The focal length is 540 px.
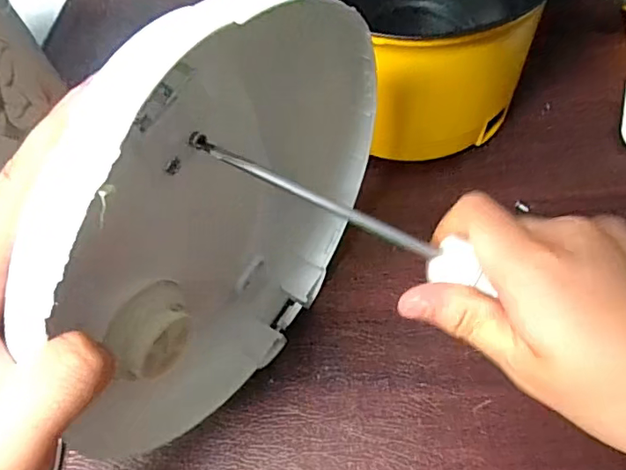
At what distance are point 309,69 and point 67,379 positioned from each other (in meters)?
0.169

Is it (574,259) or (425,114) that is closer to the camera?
(574,259)

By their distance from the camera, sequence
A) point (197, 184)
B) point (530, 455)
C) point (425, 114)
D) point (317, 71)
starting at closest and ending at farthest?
1. point (197, 184)
2. point (317, 71)
3. point (530, 455)
4. point (425, 114)

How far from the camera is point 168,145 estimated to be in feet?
0.624

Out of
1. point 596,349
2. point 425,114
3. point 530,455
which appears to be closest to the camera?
point 596,349

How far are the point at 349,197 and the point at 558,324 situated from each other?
17.3 centimetres

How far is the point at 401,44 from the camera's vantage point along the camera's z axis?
297 mm

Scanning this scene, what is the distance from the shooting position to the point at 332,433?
30.9 centimetres

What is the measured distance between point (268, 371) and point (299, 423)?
38mm

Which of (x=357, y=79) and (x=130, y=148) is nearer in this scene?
(x=130, y=148)

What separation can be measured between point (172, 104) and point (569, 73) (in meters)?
0.367

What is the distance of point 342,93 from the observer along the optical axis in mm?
277

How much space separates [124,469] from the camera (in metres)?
0.312

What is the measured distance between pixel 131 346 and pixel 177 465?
135mm

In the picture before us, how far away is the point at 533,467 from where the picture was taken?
28.9 cm

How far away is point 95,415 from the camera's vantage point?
24.1 centimetres

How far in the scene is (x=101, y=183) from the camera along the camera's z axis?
14.4 cm

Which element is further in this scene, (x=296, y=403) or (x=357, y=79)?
(x=296, y=403)

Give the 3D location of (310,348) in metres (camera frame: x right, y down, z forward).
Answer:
(-0.002, 0.071, 0.337)

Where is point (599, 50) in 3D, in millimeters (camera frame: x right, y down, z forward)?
(240, -154, 445)

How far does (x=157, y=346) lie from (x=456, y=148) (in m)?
0.265

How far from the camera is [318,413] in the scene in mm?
316

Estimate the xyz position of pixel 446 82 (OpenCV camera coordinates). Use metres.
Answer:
(0.083, -0.094, 0.331)
